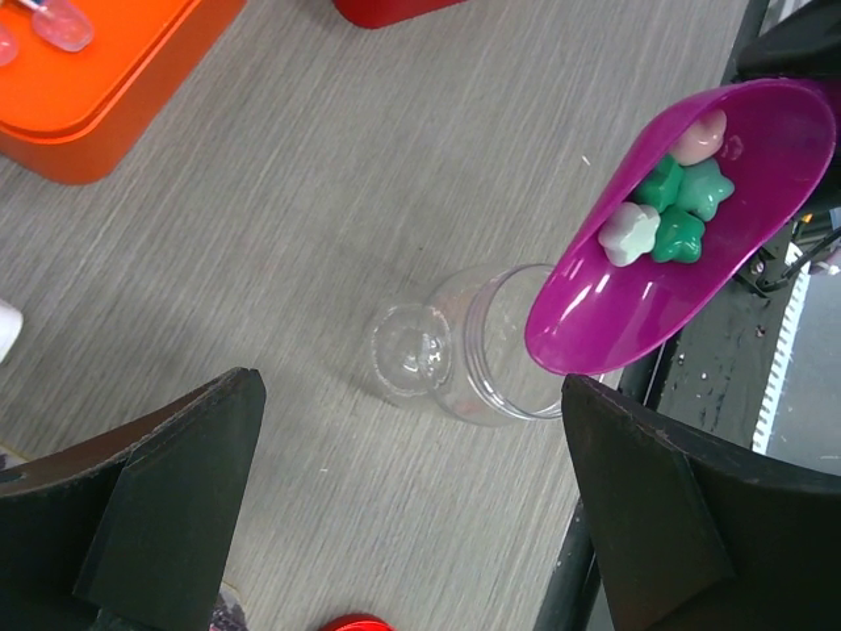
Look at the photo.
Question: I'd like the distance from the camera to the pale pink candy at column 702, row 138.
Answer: 18 cm

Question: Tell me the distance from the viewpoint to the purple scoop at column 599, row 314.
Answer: 19 cm

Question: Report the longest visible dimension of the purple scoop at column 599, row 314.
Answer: 12 cm

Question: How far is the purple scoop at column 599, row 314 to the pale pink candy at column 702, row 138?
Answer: 7 cm

